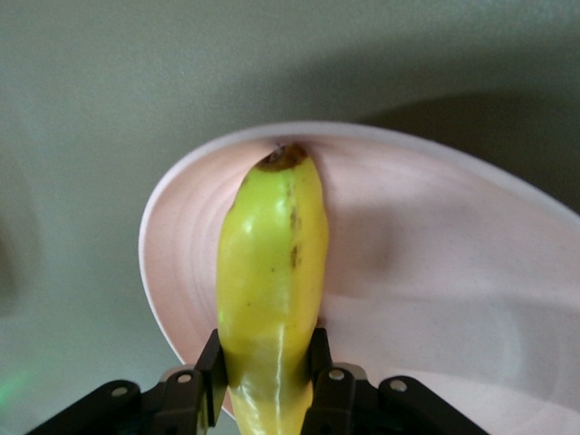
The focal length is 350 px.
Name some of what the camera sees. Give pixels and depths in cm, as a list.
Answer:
- banana (272, 281): 11.5 cm
- pink plate (426, 263): 13.0 cm

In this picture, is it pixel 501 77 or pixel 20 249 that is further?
pixel 20 249

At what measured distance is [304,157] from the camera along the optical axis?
0.11 meters

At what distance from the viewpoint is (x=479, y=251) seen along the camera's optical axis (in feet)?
0.39

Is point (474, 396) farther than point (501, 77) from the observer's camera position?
Yes

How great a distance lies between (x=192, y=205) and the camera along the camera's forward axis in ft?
0.52

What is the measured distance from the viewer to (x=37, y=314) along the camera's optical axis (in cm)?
35.4

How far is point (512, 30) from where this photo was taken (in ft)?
0.31

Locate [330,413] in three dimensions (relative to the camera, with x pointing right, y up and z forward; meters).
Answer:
(0.010, -0.050, 0.090)

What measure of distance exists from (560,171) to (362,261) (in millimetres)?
72

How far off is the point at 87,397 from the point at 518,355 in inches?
5.81

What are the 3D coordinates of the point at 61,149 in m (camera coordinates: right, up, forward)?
(-0.145, 0.044, 0.217)

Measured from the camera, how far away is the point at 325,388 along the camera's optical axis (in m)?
0.11

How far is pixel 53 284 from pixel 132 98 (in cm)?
22.2

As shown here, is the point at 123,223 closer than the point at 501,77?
No

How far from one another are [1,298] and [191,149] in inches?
14.60

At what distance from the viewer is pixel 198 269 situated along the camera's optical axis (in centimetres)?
18.0

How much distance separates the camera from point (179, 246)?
17.3 cm
